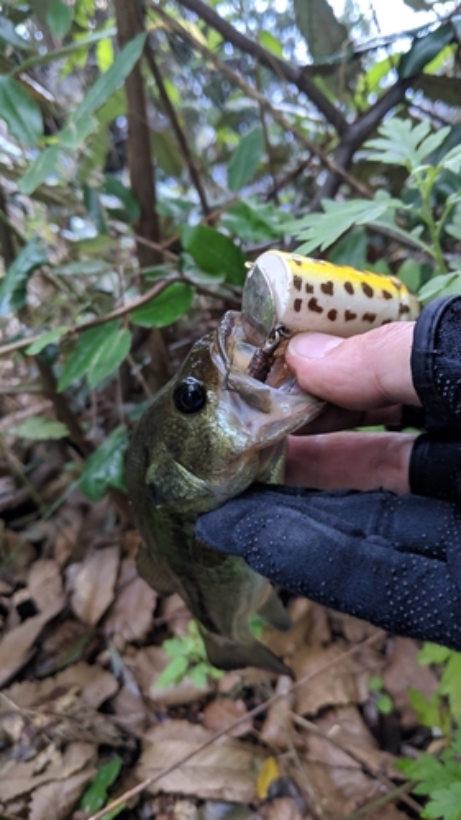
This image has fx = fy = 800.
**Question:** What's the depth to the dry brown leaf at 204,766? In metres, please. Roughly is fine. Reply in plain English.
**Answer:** The dry brown leaf at 204,766 has a depth from the camera of 0.58 m.

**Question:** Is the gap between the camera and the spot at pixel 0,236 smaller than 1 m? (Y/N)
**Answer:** Y

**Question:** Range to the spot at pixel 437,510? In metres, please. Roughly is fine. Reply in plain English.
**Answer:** In this image, the depth of the spot at pixel 437,510 is roughly 0.41 m.

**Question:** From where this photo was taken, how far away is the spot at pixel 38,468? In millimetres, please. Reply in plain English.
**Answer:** Seen from the camera, the spot at pixel 38,468 lies at a depth of 831 mm.

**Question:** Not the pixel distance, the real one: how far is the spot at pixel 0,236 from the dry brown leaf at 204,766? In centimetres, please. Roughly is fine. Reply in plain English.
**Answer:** A straight line from the spot at pixel 0,236 to the dry brown leaf at 204,766 would be 44 cm long.

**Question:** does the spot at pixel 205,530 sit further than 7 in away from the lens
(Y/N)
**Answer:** Y

